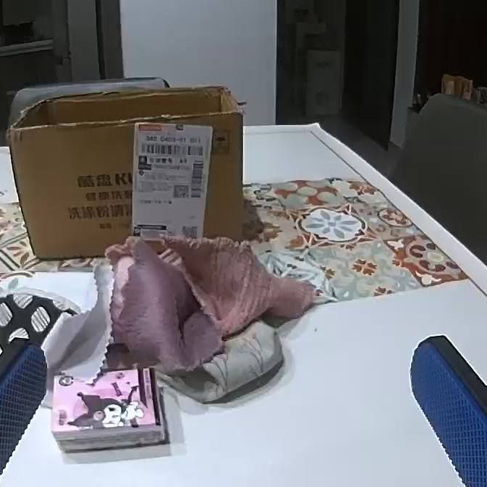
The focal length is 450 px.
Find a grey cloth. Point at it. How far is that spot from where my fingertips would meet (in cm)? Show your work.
Where the fingertips would meet: at (230, 332), depth ≈ 12.9 cm
Grey cloth: at (250, 352), depth ≈ 30.6 cm
Ahead = object depth - fingertip depth = 30.6 - 12.9 = 17.7 cm
Right of the fingertips ≈ 1.6 cm
Down from the fingertips ≈ 6.5 cm
Straight-line distance = √(ahead² + right² + down²) = √(17.7² + 1.6² + 6.5²) = 18.9 cm
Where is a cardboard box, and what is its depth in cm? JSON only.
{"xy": [69, 147], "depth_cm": 40.5}
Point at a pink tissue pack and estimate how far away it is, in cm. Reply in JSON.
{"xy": [110, 412], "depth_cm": 25.3}
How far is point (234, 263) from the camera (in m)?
0.336
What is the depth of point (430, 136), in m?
0.666
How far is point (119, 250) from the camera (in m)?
0.339
